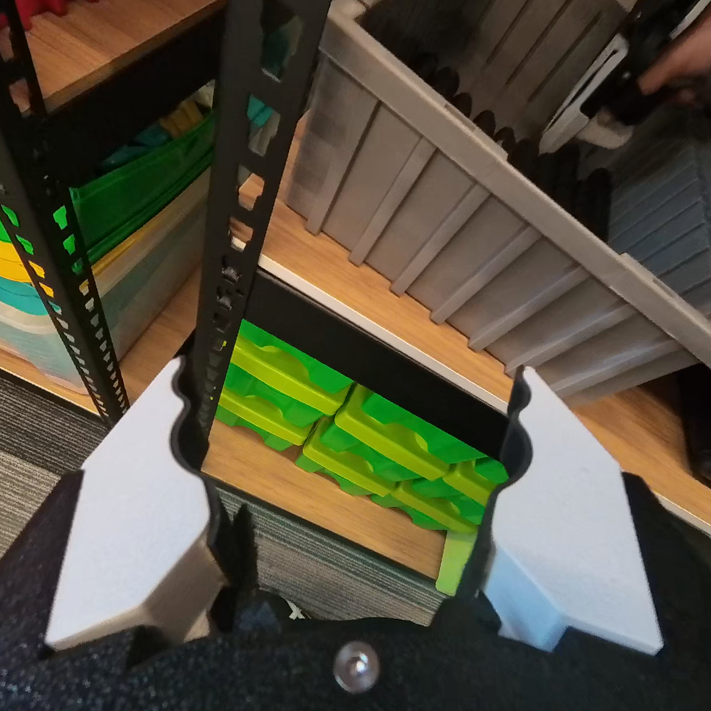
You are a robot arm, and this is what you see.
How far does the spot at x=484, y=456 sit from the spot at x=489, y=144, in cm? 39.4 cm
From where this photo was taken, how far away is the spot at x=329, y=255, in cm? 24.3 cm
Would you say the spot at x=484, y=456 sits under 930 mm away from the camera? Yes
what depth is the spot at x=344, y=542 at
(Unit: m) 0.838 m
